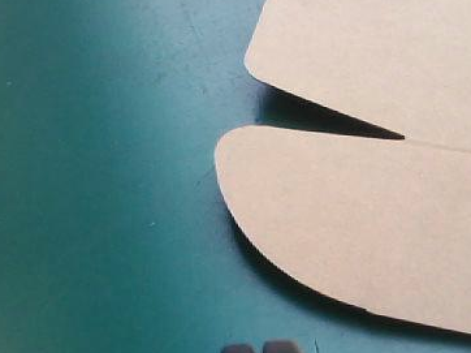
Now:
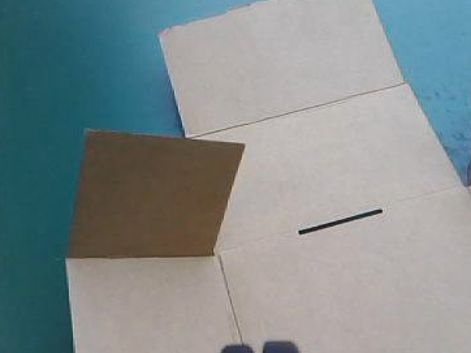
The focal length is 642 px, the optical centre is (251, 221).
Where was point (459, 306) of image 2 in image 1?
[453, 88]
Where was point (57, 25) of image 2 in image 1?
out of view
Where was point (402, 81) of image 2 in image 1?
out of view
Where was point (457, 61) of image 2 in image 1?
out of view
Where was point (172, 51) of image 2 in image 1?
out of view
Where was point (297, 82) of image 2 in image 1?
out of view
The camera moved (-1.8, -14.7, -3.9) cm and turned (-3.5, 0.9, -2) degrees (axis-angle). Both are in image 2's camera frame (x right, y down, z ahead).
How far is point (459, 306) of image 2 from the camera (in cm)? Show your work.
Match in image 1: (453, 88)
Lens distortion: small
With the camera's turn undone = (453, 88) rotated by (3.5, -0.9, 2) degrees = (450, 54)
Shift in y = 54 − 306 = -252 px
Pixels from centre = 54 − 221 = -167 px
Depth = (focal length × move down − pixels from centre × move ahead) / shift = (642 × (-14.7) − (-167) × (-3.9)) / (-252) = (-9437.4 − 651.3) / (-252) = -10088.7 / (-252) = 40.0 cm
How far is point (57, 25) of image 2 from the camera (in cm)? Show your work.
Match in image 1: out of view, so can't triangulate
Estimated depth ≈ 57.7 cm
